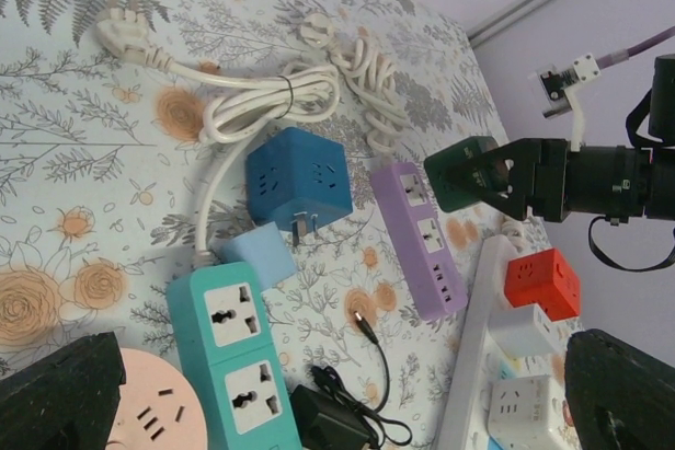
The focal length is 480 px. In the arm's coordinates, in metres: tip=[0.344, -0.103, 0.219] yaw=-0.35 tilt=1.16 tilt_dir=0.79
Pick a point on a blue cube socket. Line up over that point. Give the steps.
Blue cube socket: at (295, 166)
Where the gripper would land: (38, 425)
Error right in the picture ≈ 0.103 m
Error up in the picture ≈ 0.167 m
Picture right, in the arm's axes = (cos(yaw), sin(yaw)) = (cos(-0.35), sin(-0.35)) = (0.939, -0.343)
Picture up, in the arm's axes = (-sin(yaw), cos(yaw)) = (0.343, 0.939)
Move = error right * picture right + error up * picture up = 0.103 * (0.939, -0.343) + 0.167 * (0.343, 0.939) = (0.154, 0.121) m
Goal = tip + move = (0.344, -0.103) + (0.154, 0.121) = (0.498, 0.018) m
Distance to move = sqrt(0.154^2 + 0.121^2) = 0.196 m
Already lined up (within 0.02 m)? 0.196 >= 0.02, so no
